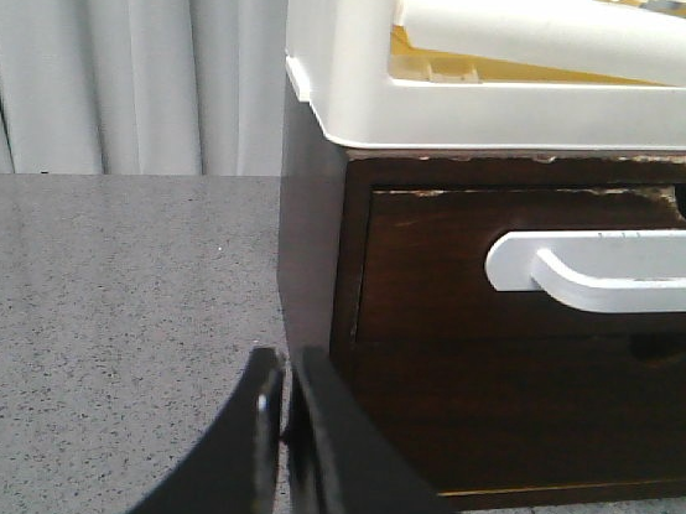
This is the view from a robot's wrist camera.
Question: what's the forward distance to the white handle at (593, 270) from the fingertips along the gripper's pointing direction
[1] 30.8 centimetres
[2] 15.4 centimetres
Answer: 2

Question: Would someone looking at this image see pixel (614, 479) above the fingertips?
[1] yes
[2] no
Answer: 2

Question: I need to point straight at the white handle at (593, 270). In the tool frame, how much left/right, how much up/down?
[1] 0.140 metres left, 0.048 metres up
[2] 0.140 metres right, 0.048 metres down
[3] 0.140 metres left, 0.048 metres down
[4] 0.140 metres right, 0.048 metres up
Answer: 2

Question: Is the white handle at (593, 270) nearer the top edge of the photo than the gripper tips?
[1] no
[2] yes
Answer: 2

